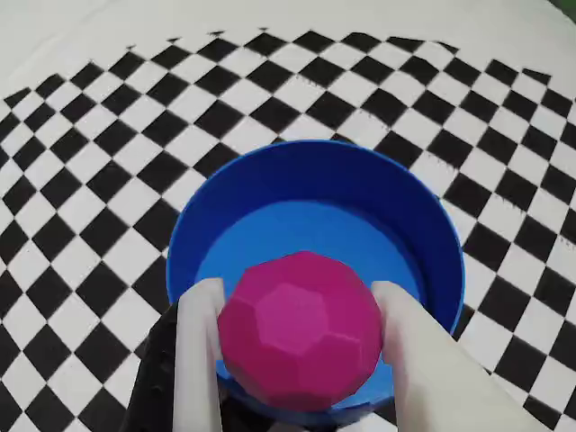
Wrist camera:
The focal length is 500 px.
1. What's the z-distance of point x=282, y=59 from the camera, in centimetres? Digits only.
26.6
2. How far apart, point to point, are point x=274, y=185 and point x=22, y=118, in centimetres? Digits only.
17.3
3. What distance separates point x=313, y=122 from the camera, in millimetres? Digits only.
242
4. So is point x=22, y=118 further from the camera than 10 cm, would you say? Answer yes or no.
yes
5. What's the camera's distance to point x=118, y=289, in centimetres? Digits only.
19.0
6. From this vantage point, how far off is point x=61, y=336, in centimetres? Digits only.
17.6
